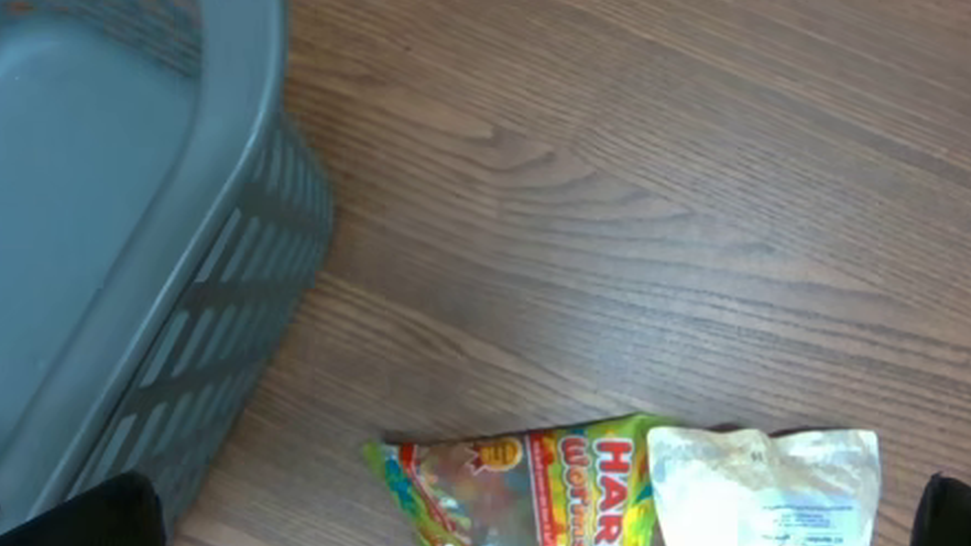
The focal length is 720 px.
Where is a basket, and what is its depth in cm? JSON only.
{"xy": [78, 197], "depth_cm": 42.4}
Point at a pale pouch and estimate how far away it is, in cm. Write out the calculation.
Pixel: (769, 500)
Endpoints: (666, 542), (868, 542)
Size in the image = 868 - 666 = 202 px
Actual size ≈ 11.0 cm
Depth = focal length * actual size / size in the image = 720 * 11.0 / 202 = 39.2 cm
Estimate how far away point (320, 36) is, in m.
0.443
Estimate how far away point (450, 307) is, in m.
0.434
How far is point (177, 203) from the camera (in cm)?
16.9
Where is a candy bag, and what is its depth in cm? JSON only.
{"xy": [529, 505], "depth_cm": 39.4}
